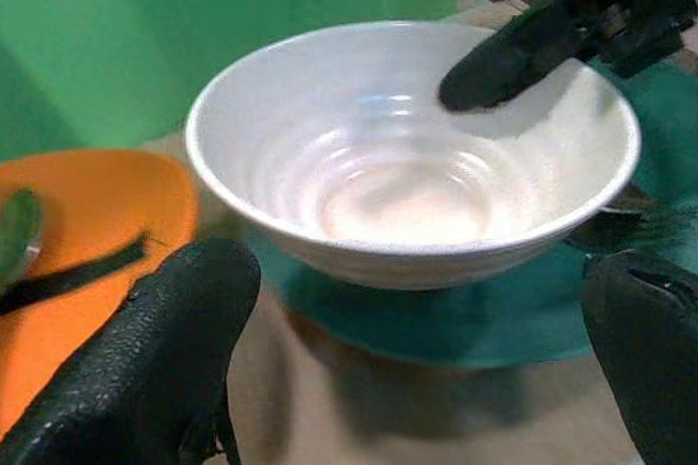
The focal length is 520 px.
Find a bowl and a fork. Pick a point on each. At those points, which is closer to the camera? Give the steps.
Bowl: at (326, 136), depth ~ 25.0 cm
Fork: at (637, 221), depth ~ 22.0 cm
Comparison: 22.0 < 25.0
Answer: fork
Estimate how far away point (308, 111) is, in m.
0.243
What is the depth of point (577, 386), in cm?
19.0
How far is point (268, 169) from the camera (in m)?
0.225
